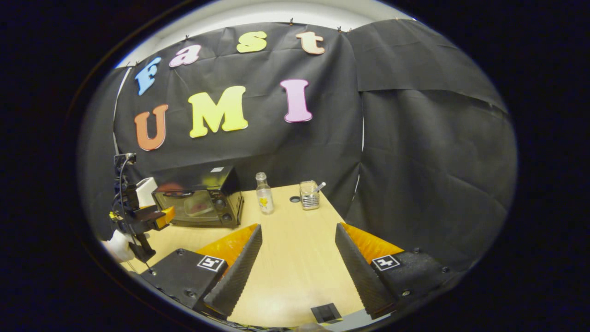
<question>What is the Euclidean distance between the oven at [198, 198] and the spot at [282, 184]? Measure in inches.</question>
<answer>20.7 in</answer>
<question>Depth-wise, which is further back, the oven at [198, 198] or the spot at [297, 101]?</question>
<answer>the spot at [297, 101]</answer>
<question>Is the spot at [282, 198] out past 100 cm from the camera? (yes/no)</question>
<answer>no</answer>
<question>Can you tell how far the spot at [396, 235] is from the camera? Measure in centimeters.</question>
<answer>63.1 cm</answer>
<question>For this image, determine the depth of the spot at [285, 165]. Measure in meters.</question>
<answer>0.836 m</answer>
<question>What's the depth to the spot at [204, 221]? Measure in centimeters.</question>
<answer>44.4 cm</answer>
